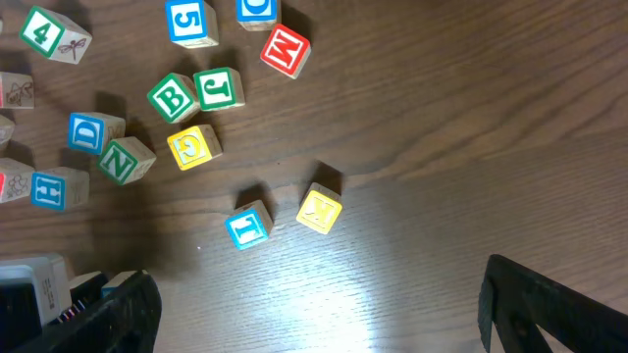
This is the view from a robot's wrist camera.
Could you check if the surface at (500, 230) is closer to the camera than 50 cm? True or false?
true

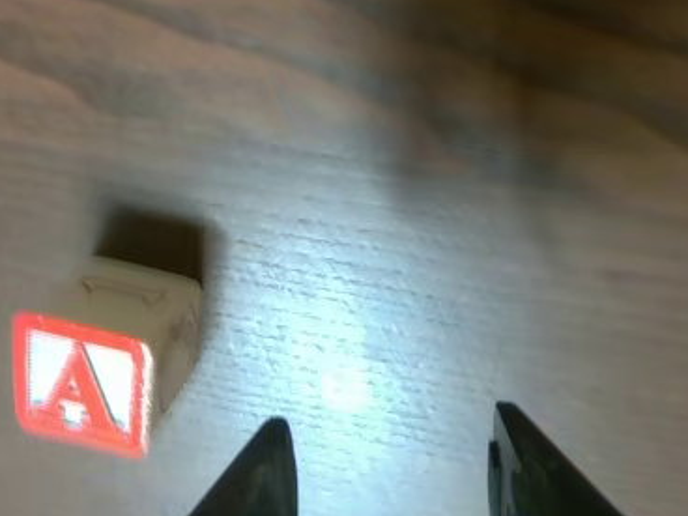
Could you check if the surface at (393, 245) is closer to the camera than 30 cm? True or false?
true

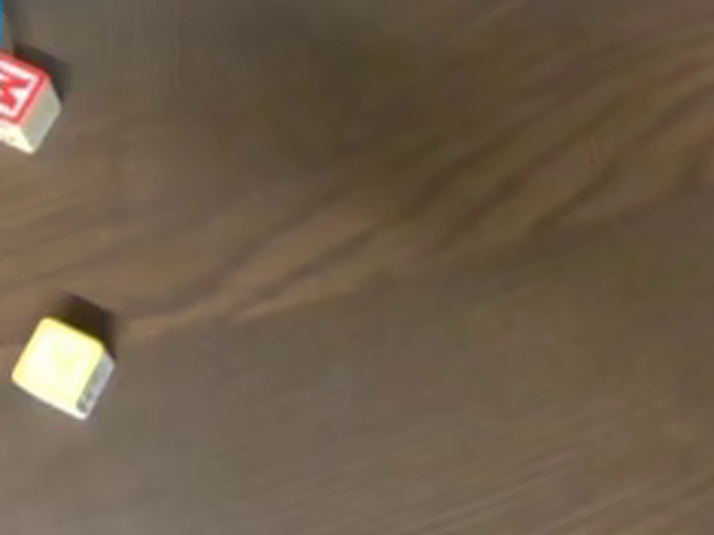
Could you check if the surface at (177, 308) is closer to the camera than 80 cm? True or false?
true

